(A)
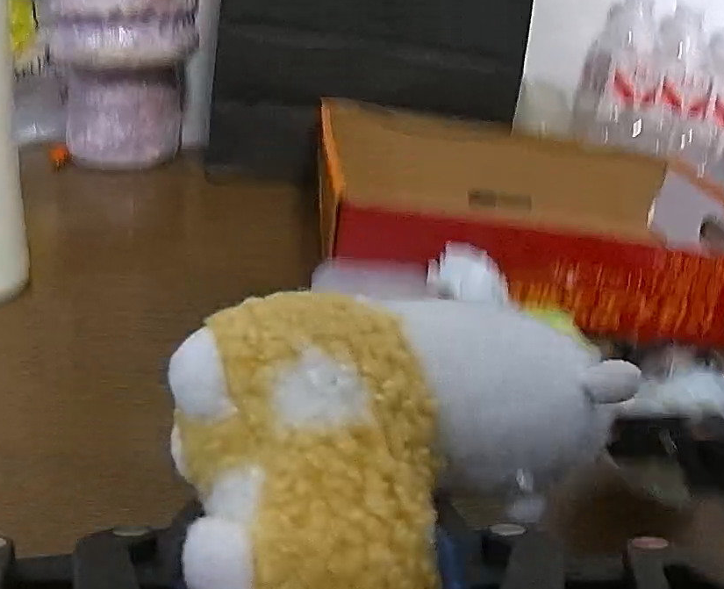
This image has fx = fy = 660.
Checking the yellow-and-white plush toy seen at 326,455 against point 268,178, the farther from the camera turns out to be point 268,178.
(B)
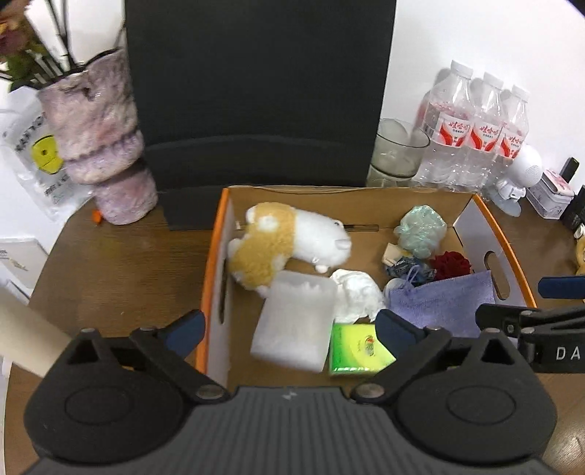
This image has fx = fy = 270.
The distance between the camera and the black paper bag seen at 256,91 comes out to 23 cm.
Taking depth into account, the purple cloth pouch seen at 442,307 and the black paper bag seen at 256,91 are 29 cm apart.
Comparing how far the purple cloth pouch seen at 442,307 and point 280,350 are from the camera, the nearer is point 280,350.
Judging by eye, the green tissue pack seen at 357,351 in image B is 23 cm from the camera.
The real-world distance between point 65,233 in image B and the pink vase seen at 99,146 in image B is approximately 21 cm.
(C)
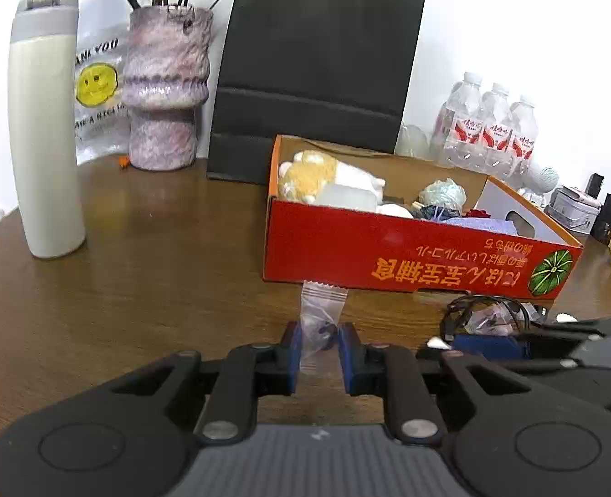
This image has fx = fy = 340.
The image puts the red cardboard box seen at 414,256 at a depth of 26 cm.
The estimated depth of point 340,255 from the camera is 26 cm.
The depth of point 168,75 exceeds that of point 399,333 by 14 cm.
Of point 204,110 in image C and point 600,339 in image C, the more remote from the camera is point 204,110 in image C.
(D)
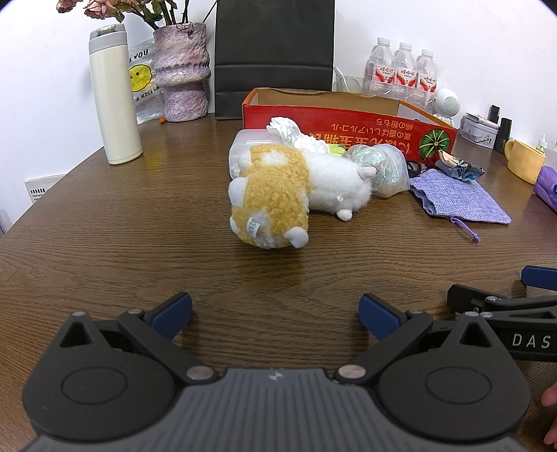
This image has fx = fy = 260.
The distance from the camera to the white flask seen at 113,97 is 29 cm.
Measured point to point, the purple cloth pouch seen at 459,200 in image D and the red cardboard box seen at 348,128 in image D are 17 cm apart.
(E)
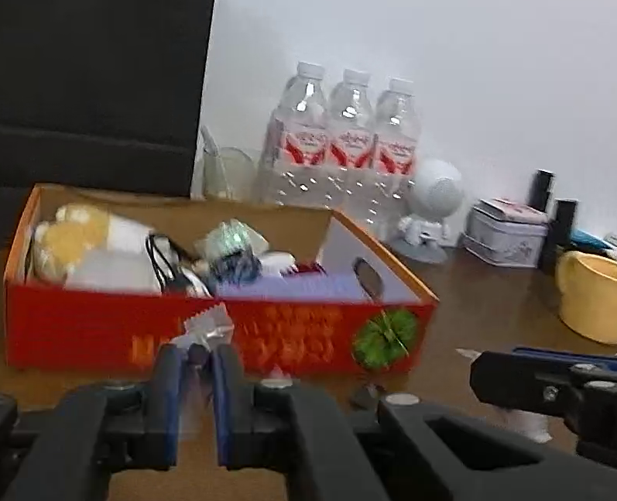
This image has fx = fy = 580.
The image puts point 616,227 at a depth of 100 cm.
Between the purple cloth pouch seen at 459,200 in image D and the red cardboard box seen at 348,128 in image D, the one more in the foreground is the purple cloth pouch.
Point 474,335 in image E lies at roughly 59 cm from the camera.
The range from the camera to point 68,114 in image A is 54 cm.
